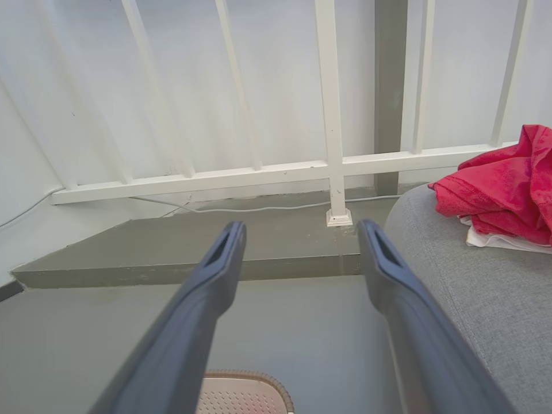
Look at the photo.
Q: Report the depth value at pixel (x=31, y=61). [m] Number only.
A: 0.736
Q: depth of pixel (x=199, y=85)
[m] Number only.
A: 0.894
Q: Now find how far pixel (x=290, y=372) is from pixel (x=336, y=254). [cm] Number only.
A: 28.0
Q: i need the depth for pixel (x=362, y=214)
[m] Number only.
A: 0.811
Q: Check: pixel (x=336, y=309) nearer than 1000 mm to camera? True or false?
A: True.
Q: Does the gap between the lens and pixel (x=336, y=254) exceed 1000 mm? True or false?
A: False.
